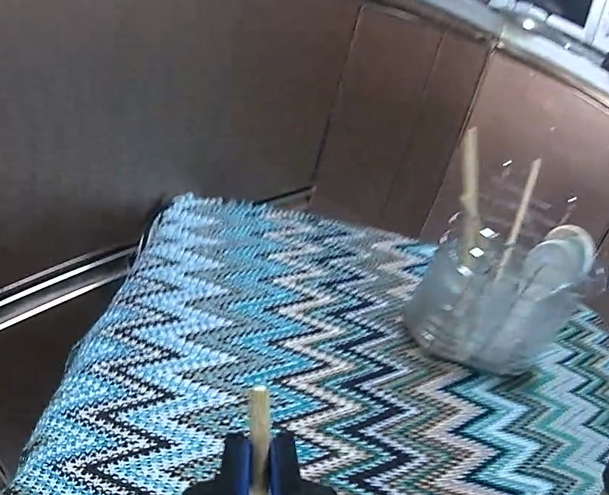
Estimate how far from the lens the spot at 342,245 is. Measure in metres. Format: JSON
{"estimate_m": 0.51}

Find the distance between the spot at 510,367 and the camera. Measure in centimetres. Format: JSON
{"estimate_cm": 39}

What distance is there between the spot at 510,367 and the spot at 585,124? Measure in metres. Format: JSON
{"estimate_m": 0.82}

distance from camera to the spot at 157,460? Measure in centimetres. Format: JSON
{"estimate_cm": 25}

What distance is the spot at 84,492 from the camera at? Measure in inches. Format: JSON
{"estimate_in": 9}

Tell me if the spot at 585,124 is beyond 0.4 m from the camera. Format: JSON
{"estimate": true}

